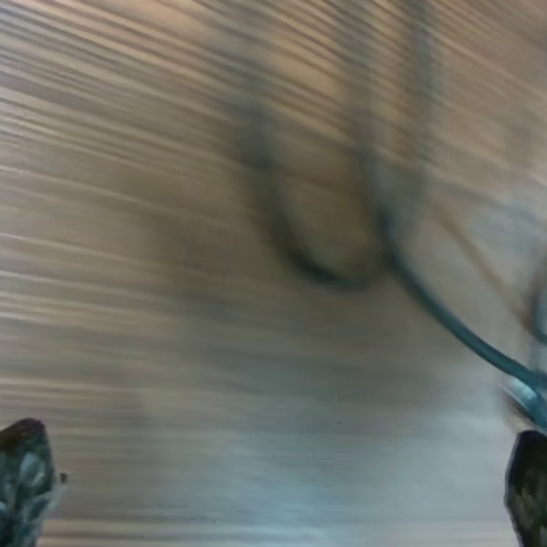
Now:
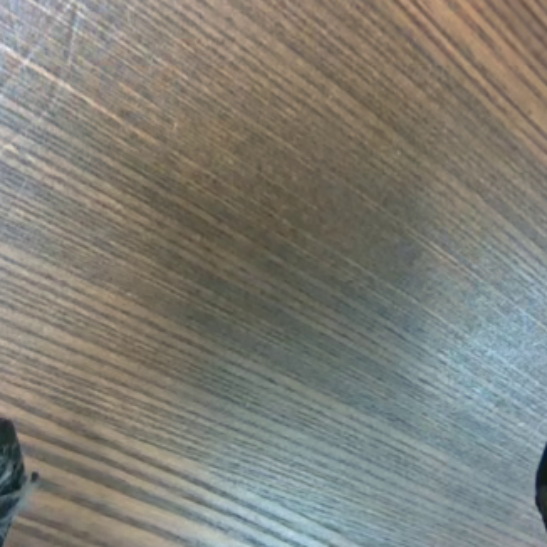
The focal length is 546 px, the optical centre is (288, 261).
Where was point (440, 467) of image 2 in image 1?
[61, 395]
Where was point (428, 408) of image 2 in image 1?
out of view
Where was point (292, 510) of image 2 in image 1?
out of view
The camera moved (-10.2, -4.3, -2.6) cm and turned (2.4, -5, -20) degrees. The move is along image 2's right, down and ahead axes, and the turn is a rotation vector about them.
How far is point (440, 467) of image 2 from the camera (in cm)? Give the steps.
Match in image 1: (61, 395)
Lens distortion: small
Without the rotation = (61, 395) rotated by (-2.4, 5, 20) degrees = (78, 338)
Parallax in x = 78 − 440 = -362 px
Pixels from centre = 78 − 288 = -210 px
Depth = (focal length × move right − pixels from centre × move ahead) ÷ parallax = (546 × (-10.2) − (-210) × (-2.6)) ÷ (-362) = (-5569.2 − 546) ÷ (-362) = -6115.2 ÷ (-362) = 16.9 cm
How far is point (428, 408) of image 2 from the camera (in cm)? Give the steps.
Match in image 1: out of view, so can't triangulate
Depth by eye ≈ 15.9 cm
